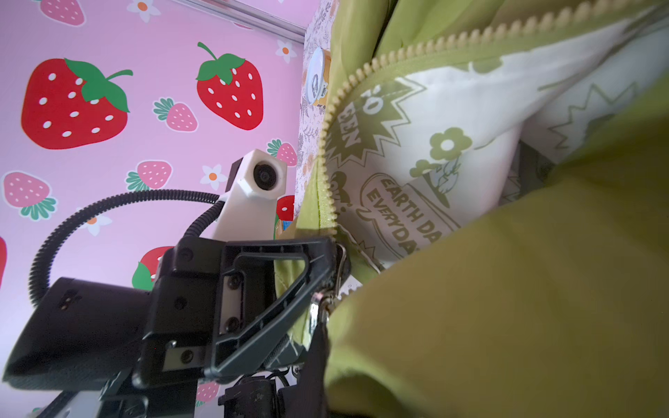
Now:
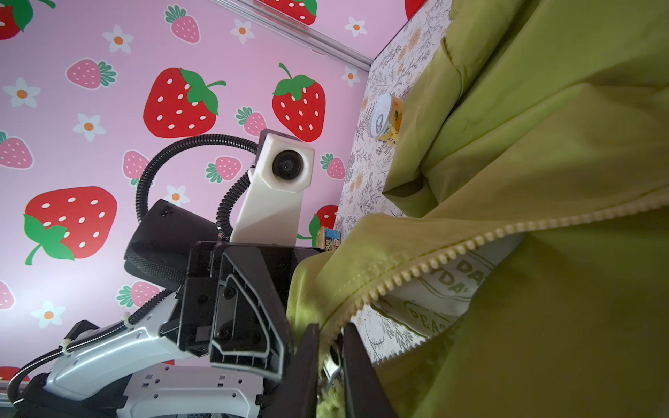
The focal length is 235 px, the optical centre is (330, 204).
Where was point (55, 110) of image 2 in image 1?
out of view
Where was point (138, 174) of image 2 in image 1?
[32, 202]
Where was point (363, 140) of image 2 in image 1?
[308, 117]
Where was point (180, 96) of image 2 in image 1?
[71, 94]
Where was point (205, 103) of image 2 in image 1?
[108, 100]
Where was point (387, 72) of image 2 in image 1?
[321, 35]
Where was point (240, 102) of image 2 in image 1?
[157, 94]
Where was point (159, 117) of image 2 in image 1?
[46, 124]
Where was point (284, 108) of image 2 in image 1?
[213, 94]
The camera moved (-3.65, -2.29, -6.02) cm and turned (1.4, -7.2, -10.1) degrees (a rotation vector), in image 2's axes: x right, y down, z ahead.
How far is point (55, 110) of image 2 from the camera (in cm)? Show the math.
Match in image 1: out of view, so can't triangulate
Depth ≈ 55.7 cm
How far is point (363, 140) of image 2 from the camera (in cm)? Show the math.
Match in image 1: (308, 117)
Lens distortion: small
With the camera's turn undone = (308, 117) rotated by (-1.4, 7.2, 10.1) degrees = (352, 124)
Parallax in y = 124 - 140 = -16 px
Pixels from centre = 124 - 204 = -80 px
Depth = (focal length · move down - pixels from centre · move ahead) / parallax = (235 · (-2.29) - (-80) · (-6.02)) / (-16) = (-538.15 - 481.6) / (-16) = -1019.75 / (-16) = 63.7 cm
